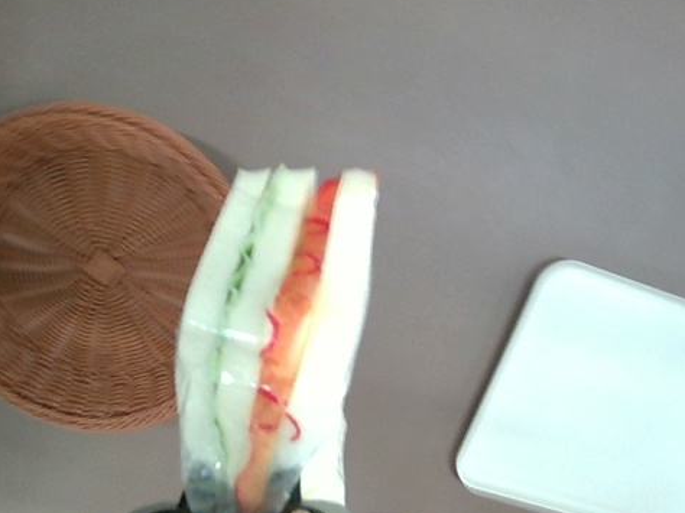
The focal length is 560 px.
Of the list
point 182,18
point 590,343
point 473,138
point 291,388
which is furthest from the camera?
point 590,343

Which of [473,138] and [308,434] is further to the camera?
[473,138]

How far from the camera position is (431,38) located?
20.09 inches

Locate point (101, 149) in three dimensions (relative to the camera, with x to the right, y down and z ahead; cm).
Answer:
(-21.3, -9.4, 49.3)

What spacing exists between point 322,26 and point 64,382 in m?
0.409

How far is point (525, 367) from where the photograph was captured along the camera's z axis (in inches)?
22.79

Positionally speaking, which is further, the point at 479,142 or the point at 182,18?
the point at 479,142

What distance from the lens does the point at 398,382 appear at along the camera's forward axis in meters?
0.577

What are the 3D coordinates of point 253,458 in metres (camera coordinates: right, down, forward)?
(-0.020, 0.046, 0.125)

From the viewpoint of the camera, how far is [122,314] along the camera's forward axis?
0.525 m

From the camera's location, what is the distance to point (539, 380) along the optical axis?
583mm

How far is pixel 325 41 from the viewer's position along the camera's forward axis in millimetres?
504

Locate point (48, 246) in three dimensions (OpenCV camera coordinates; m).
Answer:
(-0.272, -0.009, 0.508)

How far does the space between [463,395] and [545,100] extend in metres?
0.300

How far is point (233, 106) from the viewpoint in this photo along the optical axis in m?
0.509

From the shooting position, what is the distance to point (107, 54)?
0.492 metres

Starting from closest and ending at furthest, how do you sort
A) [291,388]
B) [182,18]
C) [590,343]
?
[291,388] → [182,18] → [590,343]

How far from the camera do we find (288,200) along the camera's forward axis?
0.164 metres

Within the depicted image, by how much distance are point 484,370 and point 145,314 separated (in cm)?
34.6

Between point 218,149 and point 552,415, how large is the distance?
1.432 ft

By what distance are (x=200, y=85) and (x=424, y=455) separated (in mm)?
436

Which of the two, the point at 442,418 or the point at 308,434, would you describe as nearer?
the point at 308,434

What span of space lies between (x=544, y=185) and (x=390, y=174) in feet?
0.485
